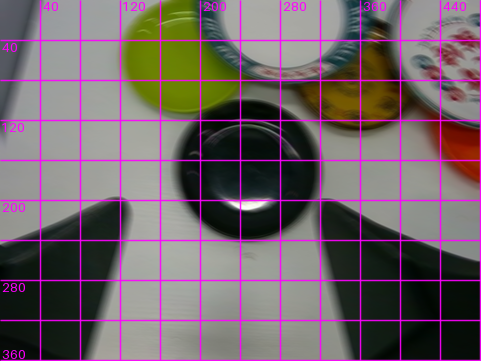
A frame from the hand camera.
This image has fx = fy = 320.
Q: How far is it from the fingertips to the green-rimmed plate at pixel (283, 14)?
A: About 30 cm
